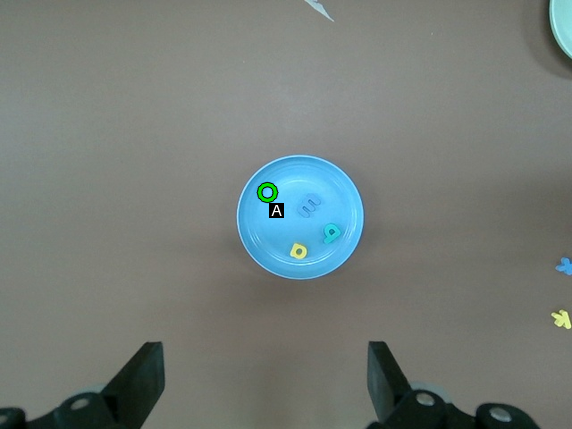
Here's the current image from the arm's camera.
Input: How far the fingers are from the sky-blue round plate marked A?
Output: 15.8 inches
